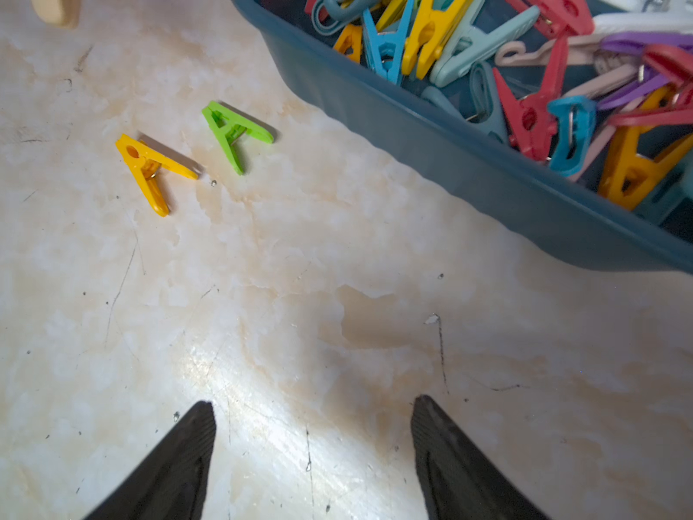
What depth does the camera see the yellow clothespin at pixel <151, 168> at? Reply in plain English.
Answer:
Depth: 16.7 cm.
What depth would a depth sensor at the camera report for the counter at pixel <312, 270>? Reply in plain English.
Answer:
About 16.0 cm from the camera.
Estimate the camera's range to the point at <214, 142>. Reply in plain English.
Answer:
Looks like 17.4 cm.
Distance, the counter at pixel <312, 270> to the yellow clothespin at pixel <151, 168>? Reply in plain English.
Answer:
Just about 11.7 cm.
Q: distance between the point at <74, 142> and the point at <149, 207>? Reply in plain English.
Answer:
Straight line: 7.7 cm.
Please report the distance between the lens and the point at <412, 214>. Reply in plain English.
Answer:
About 16.3 cm.
